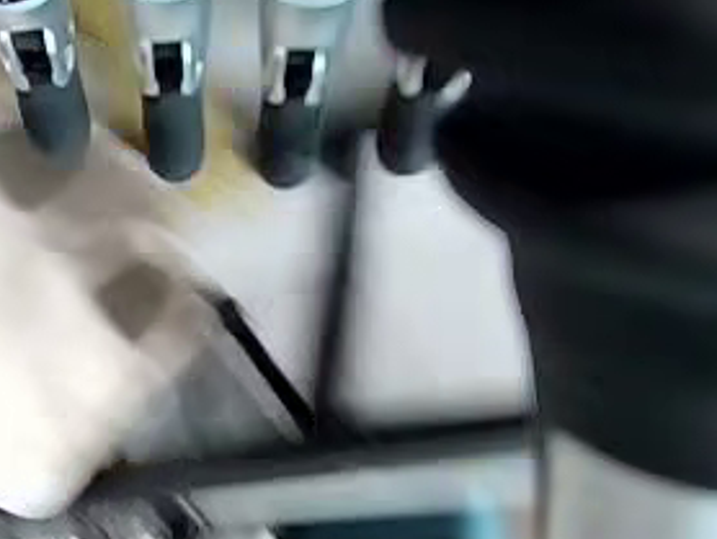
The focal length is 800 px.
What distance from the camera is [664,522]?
16.4cm

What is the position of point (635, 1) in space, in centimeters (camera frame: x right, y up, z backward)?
(3.0, 2.9, -9.2)

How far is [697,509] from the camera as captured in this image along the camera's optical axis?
0.157m

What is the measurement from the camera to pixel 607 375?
141mm

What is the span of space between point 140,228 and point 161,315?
0.050 meters

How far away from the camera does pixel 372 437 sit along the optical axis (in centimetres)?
36.5

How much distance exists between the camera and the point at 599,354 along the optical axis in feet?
0.453

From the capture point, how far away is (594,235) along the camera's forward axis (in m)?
0.110

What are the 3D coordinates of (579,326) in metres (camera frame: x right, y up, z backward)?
(0.036, -0.010, -0.135)

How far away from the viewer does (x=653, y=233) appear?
0.113 metres

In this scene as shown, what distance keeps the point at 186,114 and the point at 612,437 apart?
0.487 ft

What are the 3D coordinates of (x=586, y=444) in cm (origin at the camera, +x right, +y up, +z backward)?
(4.4, -3.4, -15.9)

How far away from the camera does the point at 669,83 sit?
9.7cm

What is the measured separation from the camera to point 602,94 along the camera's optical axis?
0.093 meters
